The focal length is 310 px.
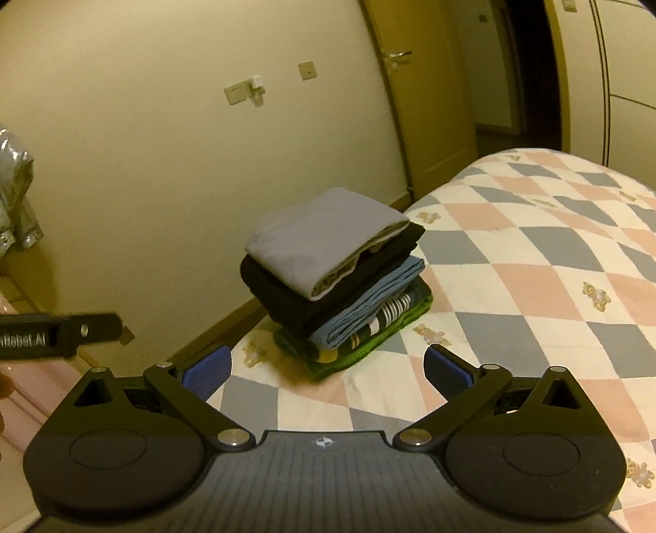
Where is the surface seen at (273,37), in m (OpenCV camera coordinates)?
(-0.270, -1.180, 1.154)

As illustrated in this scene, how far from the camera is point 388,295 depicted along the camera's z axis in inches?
19.93

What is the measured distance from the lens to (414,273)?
0.533m

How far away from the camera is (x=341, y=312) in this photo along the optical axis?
0.460 m

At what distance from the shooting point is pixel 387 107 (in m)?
1.750

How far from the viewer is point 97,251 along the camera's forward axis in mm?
1102

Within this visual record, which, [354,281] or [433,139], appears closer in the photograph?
[354,281]

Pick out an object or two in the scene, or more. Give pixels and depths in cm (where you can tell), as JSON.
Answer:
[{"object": "grey garment", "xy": [16, 197]}, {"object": "checked bedspread", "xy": [533, 267], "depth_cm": 58.4}]

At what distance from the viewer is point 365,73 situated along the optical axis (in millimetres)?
1541

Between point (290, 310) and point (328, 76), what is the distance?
4.948ft

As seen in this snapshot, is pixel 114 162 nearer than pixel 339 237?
No

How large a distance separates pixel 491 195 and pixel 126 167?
1405 millimetres

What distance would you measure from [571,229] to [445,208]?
37.5 centimetres

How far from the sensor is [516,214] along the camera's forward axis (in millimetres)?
699

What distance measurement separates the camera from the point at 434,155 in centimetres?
208.9

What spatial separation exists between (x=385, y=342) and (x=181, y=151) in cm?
119.8

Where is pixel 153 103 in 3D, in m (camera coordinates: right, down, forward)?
(-0.750, -0.751, 1.008)

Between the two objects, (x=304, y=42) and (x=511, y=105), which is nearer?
(x=304, y=42)
